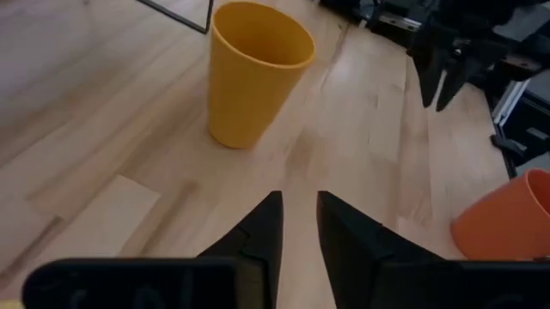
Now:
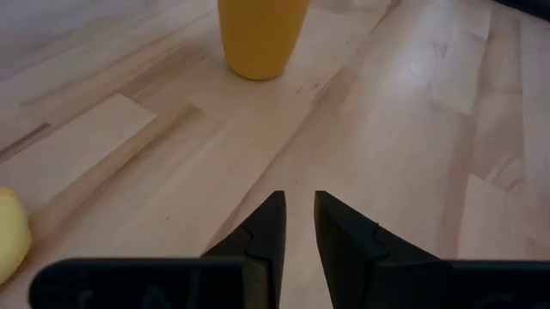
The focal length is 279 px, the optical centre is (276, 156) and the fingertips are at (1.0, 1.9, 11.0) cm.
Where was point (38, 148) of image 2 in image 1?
[57, 245]
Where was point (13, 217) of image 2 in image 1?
out of view
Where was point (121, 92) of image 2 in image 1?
[121, 172]
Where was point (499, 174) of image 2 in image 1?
[416, 214]
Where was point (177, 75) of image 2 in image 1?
[169, 147]
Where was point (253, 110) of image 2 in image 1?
[239, 180]
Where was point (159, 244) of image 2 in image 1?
out of view
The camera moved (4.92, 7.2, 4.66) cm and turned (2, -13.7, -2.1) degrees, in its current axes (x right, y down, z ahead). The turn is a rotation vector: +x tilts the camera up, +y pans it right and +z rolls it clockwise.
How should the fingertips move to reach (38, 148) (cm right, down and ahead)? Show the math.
In image 1: (57, 245)
Lens distortion: small
With the camera's turn undone = (57, 245) rotated by (-2, 13.7, 2.1) degrees = (145, 237)
Parallax in x = 145 − 38 = 107 px
Pixels from centre = 145 − 276 = -131 px
Depth = (focal length × move right − pixels from centre × move ahead) ÷ parallax = (279 × 4.92 − (-131) × 4.66) ÷ 107 = (1372.68 − (-610.46)) ÷ 107 = 1983.14 ÷ 107 = 18.5 cm
Right of the camera ≈ -16.1 cm
Down from the camera ≈ -0.6 cm
From the fingertips = (right, down, depth) − fingertips = (-16.1, -0.6, 18.5) − (1.0, 1.9, 11.0) = (-17.1, -2.5, 7.5) cm
Between the fingers? no
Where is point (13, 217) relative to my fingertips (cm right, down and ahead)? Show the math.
In image 1: out of view, so can't triangulate
Depth ≈ 14.2 cm
Right of the camera ≈ -13.6 cm
Down from the camera ≈ 3.1 cm
From the fingertips = (right, down, depth) − fingertips = (-13.6, 3.1, 14.2) − (1.0, 1.9, 11.0) = (-14.6, 1.2, 3.2) cm
Between the fingers? no
